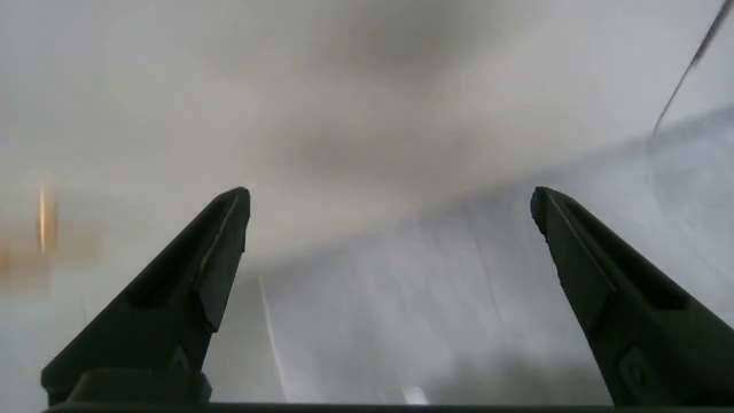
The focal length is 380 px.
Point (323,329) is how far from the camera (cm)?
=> In camera coordinates, point (323,329) has a depth of 88.7 centimeters.
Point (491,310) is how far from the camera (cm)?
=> In camera coordinates, point (491,310) has a depth of 67.9 centimeters.
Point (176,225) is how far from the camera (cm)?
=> In camera coordinates, point (176,225) has a depth of 34.0 centimeters.
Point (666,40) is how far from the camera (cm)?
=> In camera coordinates, point (666,40) has a depth of 22.7 centimeters.
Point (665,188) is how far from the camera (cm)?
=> In camera coordinates, point (665,188) has a depth of 55.1 centimeters.
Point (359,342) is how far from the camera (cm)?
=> In camera coordinates, point (359,342) has a depth of 83.1 centimeters.
